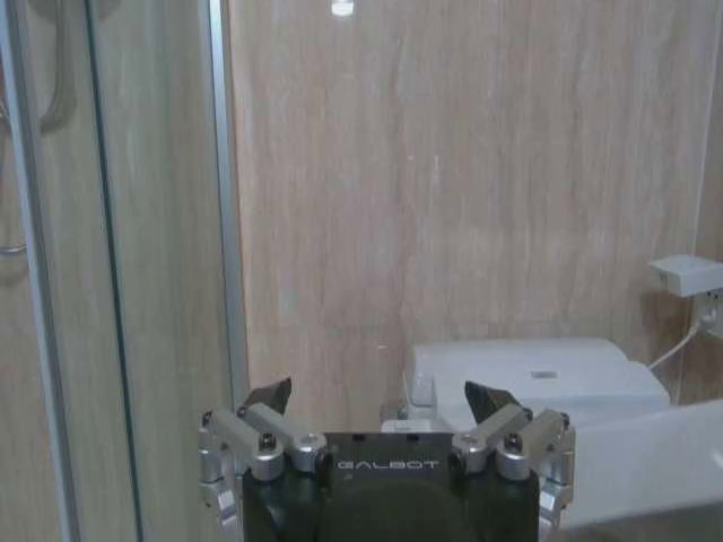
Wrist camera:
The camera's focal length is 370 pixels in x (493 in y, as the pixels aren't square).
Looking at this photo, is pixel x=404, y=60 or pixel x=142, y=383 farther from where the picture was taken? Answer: Pixel x=404, y=60
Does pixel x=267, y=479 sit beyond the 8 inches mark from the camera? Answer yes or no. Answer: No
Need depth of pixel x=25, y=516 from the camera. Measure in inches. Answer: 34.9 inches
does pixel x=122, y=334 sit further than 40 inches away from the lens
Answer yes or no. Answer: No
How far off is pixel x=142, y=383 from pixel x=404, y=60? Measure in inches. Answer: 26.9 inches
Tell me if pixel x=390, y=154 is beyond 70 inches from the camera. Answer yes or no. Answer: No
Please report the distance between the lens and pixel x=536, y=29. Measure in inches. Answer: 31.2 inches
